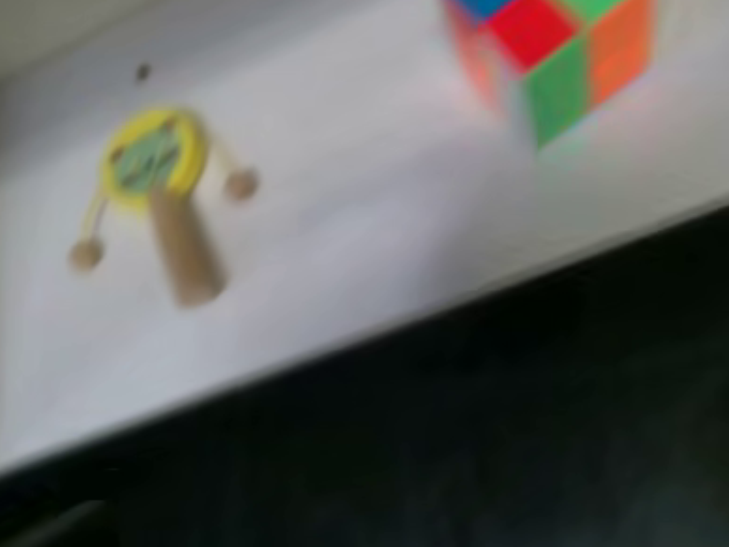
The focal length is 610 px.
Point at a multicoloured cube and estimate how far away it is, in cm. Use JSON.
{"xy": [553, 45], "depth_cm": 22.8}
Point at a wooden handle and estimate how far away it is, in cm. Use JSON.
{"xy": [190, 265], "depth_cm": 29.3}
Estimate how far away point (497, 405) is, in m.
0.311
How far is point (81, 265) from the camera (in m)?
0.316
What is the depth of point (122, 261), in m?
0.310
